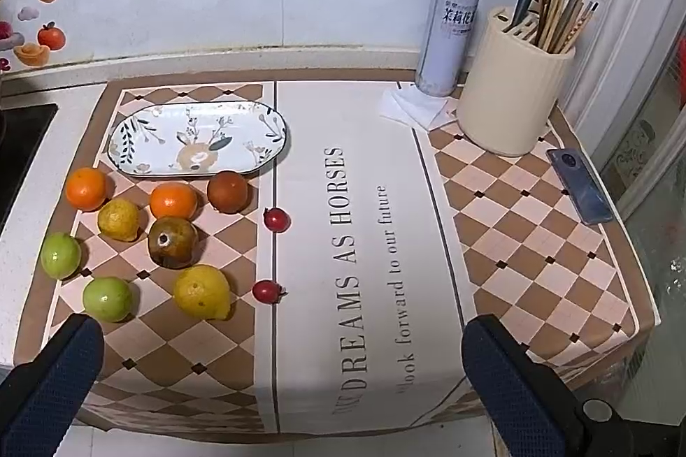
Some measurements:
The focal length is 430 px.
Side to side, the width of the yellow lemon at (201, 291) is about 6 cm.
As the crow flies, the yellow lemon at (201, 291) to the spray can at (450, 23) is 54 cm.
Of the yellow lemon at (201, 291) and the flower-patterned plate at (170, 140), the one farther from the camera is the flower-patterned plate.
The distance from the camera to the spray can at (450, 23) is 62 cm.
